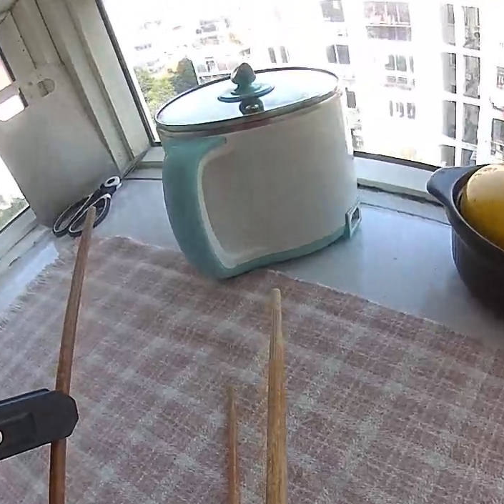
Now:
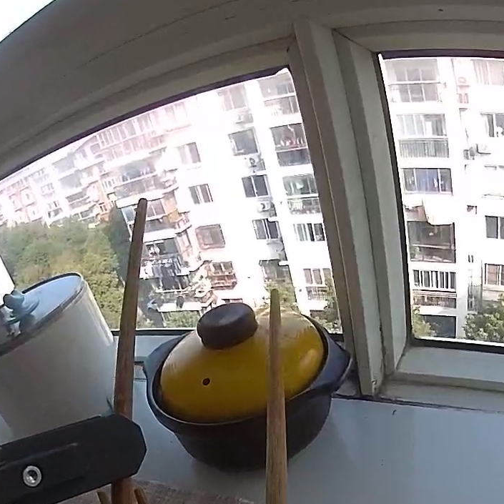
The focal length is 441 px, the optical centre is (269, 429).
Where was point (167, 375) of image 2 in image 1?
[488, 198]
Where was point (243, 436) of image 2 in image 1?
out of view
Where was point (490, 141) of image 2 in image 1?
out of view
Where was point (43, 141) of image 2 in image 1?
out of view
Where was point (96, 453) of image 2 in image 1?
on the gripper
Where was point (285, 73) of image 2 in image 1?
out of view
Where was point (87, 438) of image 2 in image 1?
on the gripper
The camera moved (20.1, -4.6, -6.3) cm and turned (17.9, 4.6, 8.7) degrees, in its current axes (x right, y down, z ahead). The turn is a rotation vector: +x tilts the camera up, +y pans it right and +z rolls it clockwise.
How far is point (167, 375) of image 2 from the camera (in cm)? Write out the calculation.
In image 1: (488, 198)
Lens distortion: too large to triangulate
Depth ≈ 37.8 cm
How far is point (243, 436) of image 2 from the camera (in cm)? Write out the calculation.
In image 1: out of view, so can't triangulate
Depth ≈ 34.1 cm
